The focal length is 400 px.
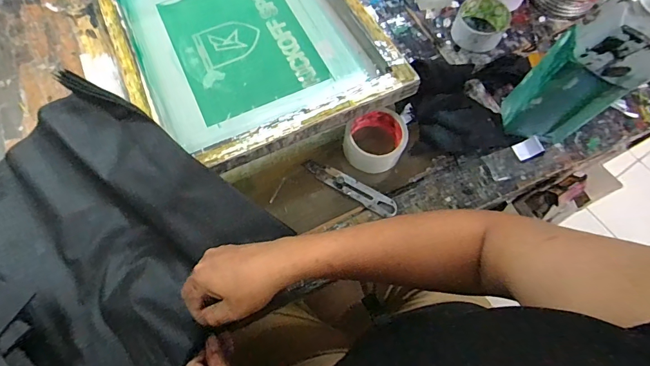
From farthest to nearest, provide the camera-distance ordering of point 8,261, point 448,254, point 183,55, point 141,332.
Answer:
point 183,55 > point 8,261 > point 141,332 > point 448,254

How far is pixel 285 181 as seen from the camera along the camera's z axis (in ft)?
2.029

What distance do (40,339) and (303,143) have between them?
445 millimetres

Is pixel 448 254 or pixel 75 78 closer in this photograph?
pixel 448 254

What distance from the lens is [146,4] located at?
0.714m

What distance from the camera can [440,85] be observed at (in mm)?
674

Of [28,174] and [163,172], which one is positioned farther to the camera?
[28,174]

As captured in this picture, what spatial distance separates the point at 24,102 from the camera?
2.131 feet

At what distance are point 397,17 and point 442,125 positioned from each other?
0.231 m

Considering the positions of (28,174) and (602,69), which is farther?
(28,174)

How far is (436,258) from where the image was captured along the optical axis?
0.411 m

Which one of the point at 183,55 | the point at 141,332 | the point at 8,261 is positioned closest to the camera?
the point at 141,332

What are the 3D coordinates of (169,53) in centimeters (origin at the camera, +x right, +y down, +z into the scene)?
(-27.0, -22.5, 66.2)

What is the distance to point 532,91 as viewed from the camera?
22.49 inches

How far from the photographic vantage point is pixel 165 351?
45.5 centimetres

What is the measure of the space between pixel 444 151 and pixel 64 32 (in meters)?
0.718

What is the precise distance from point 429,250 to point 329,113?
24.7 cm

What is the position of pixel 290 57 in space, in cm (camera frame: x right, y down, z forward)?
(-5.9, -21.1, 65.6)

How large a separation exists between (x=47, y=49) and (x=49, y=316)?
18.95 inches

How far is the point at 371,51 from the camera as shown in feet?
2.110

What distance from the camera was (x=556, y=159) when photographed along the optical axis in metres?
0.648

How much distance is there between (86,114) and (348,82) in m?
0.404

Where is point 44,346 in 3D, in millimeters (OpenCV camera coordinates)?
(-351, 206, 480)
